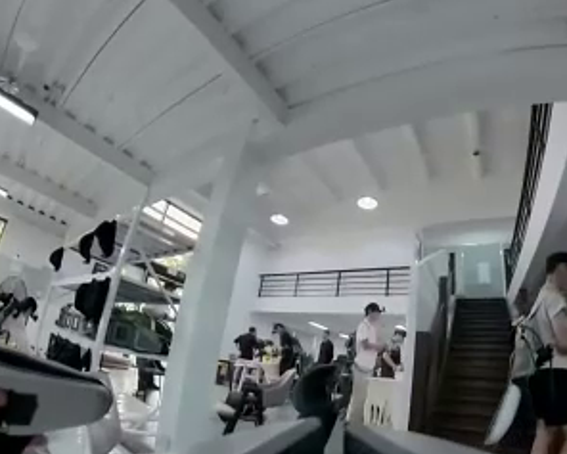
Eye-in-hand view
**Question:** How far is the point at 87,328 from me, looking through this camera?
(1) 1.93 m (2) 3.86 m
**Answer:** 1

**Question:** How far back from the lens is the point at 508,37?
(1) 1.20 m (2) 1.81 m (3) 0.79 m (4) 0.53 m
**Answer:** 1

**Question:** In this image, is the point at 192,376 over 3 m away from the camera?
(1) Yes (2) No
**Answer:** 2

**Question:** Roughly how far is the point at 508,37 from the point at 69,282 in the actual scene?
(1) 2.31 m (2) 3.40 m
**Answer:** 2

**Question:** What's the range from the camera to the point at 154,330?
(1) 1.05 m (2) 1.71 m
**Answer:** 2

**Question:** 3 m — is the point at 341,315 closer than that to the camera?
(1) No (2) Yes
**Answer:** 1

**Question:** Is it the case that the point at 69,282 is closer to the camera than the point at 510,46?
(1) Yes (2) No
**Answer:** 2

